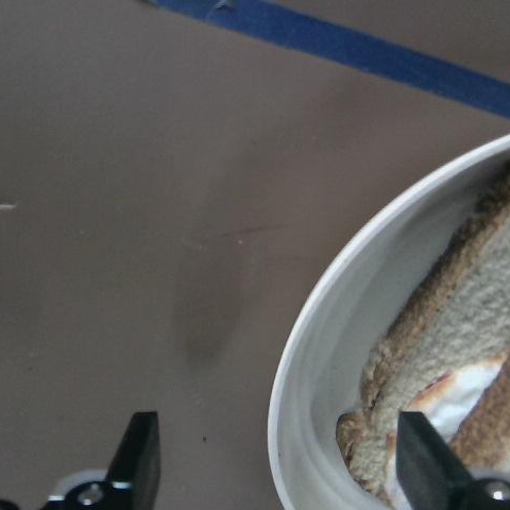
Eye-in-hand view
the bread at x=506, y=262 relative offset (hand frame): right 0.07 metres, up 0.06 metres, forward 0.00 metres
